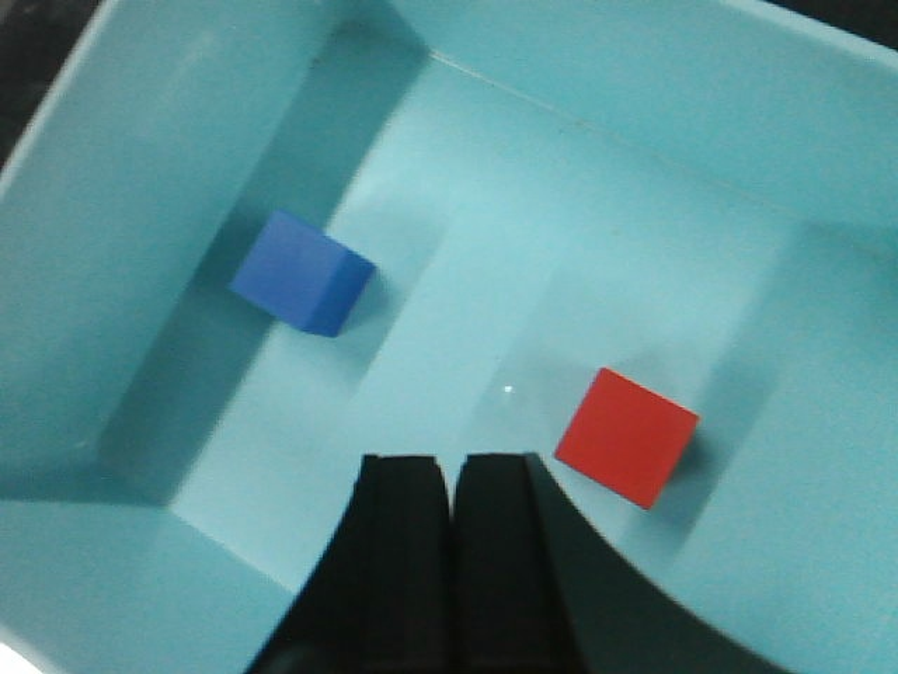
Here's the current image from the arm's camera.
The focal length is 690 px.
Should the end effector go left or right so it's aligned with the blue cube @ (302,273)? left
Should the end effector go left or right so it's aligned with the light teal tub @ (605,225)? right
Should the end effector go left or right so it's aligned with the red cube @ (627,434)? right
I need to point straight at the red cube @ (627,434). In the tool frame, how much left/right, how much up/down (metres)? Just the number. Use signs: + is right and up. (0.060, -0.048)
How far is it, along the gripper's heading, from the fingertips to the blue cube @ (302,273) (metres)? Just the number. 0.159
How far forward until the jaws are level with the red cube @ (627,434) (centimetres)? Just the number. 9.6
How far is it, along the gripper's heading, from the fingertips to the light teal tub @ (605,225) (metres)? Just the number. 0.179
